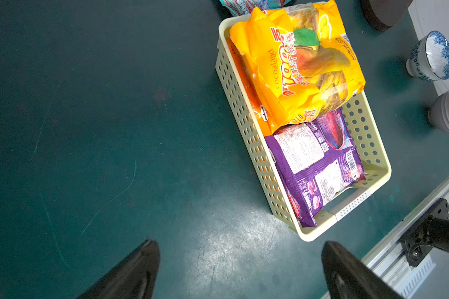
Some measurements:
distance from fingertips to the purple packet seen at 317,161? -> ~20.0 cm
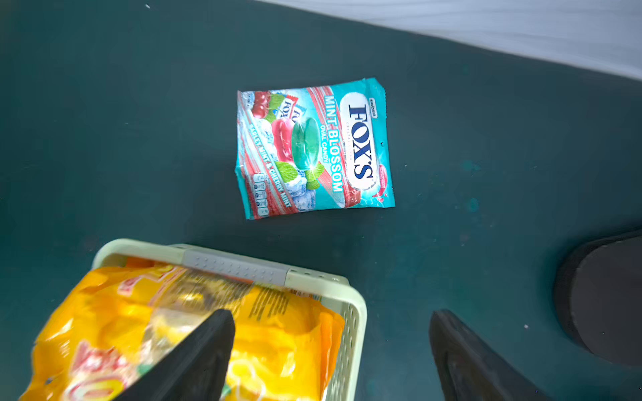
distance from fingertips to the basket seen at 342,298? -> ~7.9 cm
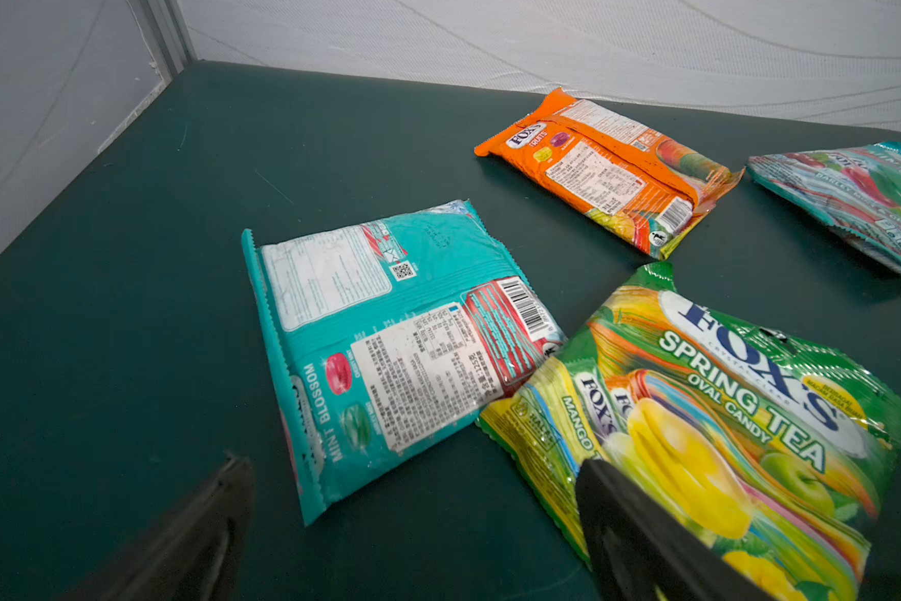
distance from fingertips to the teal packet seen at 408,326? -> ~7.8 cm
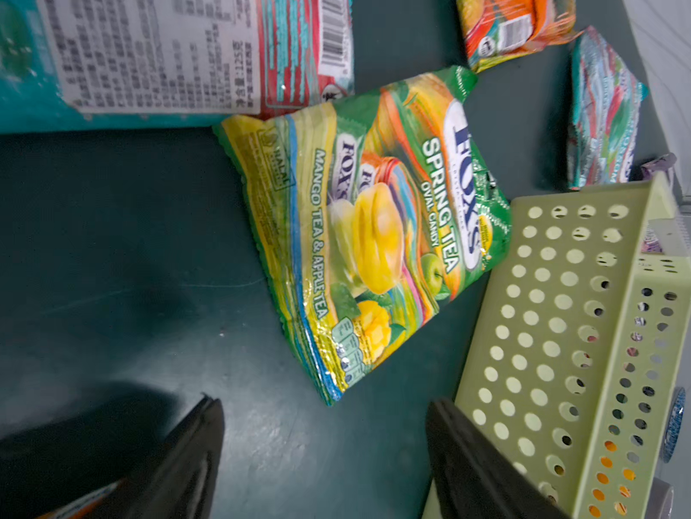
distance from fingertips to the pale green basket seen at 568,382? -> ~16.2 cm
